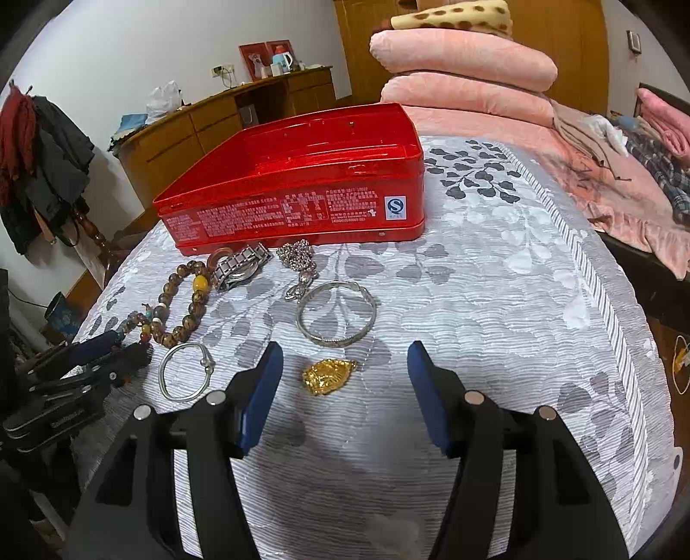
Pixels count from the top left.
Which of the spot at [273, 255] and the spot at [481, 421] is the camera farther from?
Answer: It would be the spot at [273, 255].
Which of the spot at [452, 118] and the spot at [426, 317] is the camera farther from?
Answer: It would be the spot at [452, 118].
Which of the spot at [241, 122] and the spot at [468, 353] is the camera farther from?
Answer: It would be the spot at [241, 122].
Please compute the straight-line distance between the spot at [481, 421] and the spot at [426, 317].
Answer: Roughly 8.9 centimetres.
Estimate how far the spot at [468, 353] lies from the spot at [273, 255] in the physical scene.
Answer: roughly 16.3 centimetres
Please compute the straight-line distance between the spot at [286, 152] and the spot at [452, 118].
Answer: Close to 58.3 centimetres.
